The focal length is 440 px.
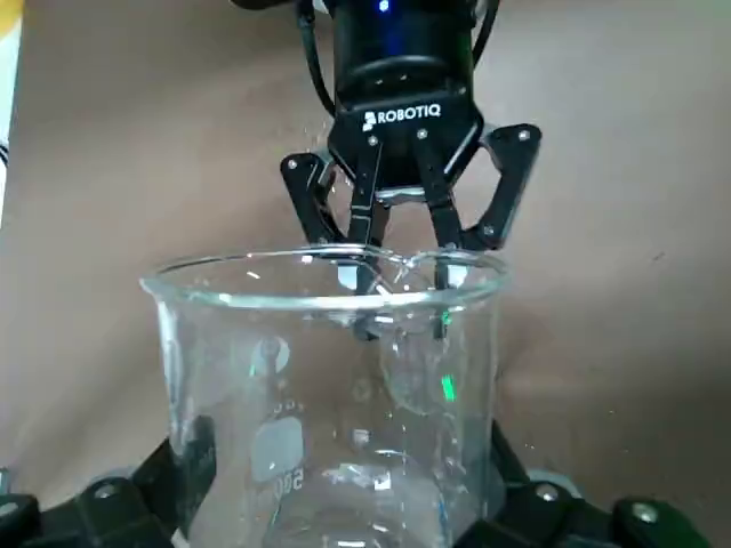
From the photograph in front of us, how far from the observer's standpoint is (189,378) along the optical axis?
5.94 inches

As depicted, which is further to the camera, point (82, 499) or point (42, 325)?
point (42, 325)

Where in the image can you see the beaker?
(332, 400)

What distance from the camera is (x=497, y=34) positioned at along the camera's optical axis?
47.3 centimetres

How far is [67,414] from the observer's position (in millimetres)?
409

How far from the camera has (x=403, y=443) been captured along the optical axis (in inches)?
7.78

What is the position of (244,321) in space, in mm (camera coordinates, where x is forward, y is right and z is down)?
(165, -46, 15)

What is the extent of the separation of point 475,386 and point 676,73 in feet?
1.277

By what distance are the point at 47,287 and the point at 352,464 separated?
0.442 meters

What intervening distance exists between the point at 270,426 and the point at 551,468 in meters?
0.248

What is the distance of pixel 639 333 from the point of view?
13.61 inches

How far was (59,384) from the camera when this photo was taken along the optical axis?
1.382ft

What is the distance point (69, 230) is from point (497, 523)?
1.795 ft

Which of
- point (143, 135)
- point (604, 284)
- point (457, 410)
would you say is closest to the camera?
point (457, 410)

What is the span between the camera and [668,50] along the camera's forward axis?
0.429 m

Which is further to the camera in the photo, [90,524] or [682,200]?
[682,200]

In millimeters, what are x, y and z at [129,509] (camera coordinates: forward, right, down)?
(88, -48, 46)

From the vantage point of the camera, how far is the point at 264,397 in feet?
0.559
